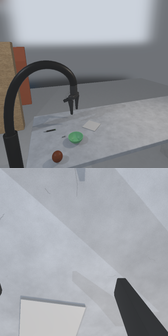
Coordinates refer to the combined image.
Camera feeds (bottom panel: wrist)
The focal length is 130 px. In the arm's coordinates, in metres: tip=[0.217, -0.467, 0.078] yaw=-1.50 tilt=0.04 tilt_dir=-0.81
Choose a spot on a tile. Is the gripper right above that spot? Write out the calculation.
Tile: pixel (49, 317)
Where the gripper would land: (62, 243)
Error right in the image ≈ -0.023 m
Error up in the image ≈ -0.139 m
Image right, in the arm's axes = (cos(yaw), sin(yaw)) = (cos(-1.50), sin(-1.50)) = (0.071, -0.997)
Image up, in the arm's axes = (-sin(yaw), cos(yaw)) = (0.997, 0.071)
Move = error right * image right + error up * image up = -0.023 * (0.071, -0.997) + (-0.139) * (0.997, 0.071) = (-0.140, 0.013) m
Target = tip + move = (0.217, -0.467) + (-0.140, 0.013) = (0.077, -0.454) m
Length of the move = sqrt((-0.140)^2 + 0.013^2) = 0.141 m
Lined up (within 0.02 m)? 0.141 >= 0.02, so no
